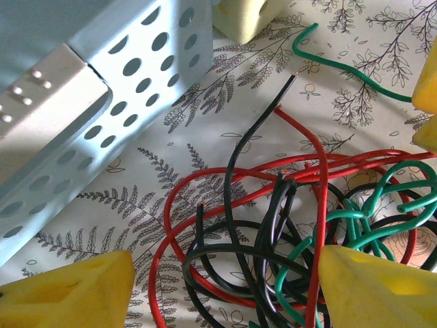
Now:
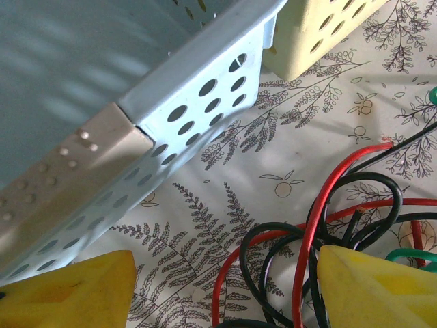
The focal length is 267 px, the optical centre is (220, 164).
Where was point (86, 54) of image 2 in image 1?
[37, 25]
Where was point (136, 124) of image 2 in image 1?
[88, 62]
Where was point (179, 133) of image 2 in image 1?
[137, 91]
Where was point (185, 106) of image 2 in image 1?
[139, 60]
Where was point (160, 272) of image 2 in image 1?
[131, 232]
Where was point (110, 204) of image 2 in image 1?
[74, 166]
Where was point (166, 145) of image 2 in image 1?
[125, 103]
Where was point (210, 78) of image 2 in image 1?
[161, 30]
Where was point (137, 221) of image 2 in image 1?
[105, 187]
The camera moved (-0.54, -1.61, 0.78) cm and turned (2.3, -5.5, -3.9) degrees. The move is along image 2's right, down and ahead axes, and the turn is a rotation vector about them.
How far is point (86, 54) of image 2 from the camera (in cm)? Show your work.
Same point in image 1: (37, 25)
Lens distortion: small
With the camera's turn undone = (37, 25) rotated by (-2.3, 5.5, 3.9) degrees = (84, 35)
Disparity in y = 35 - 54 = -19 px
Pixels from centre = 35 - 164 = -129 px
Depth = (focal length × move down - pixels from centre × move ahead) / disparity = (267 × (-1.61) - (-129) × 0.78) / (-19) = (-429.87 - (-100.62)) / (-19) = -329.25 / (-19) = 17.3 cm
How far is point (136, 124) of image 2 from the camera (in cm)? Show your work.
Same point in image 1: (88, 62)
Lens distortion: small
With the camera's turn undone = (88, 62) rotated by (-2.3, 5.5, 3.9) degrees = (127, 70)
Disparity in y = 70 - 124 = -54 px
Pixels from centre = 70 - 164 = -94 px
Depth = (focal length × move down - pixels from centre × move ahead) / disparity = (267 × (-1.61) - (-94) × 0.78) / (-54) = (-429.87 - (-73.32)) / (-54) = -356.55 / (-54) = 6.6 cm
